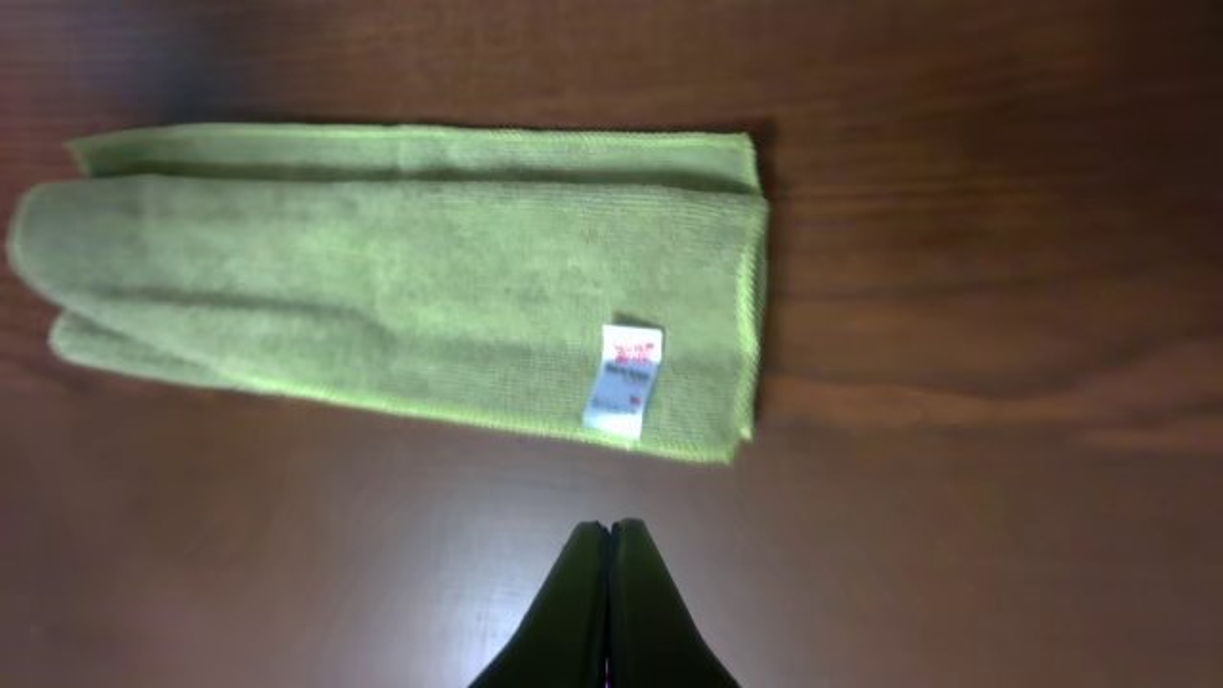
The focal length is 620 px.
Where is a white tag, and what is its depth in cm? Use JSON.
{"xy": [614, 413], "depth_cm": 21.9}
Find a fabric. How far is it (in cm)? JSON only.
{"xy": [385, 268], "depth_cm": 23.9}
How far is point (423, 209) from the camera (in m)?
0.234
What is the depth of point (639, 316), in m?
0.221
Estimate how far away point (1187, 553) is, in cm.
19.7
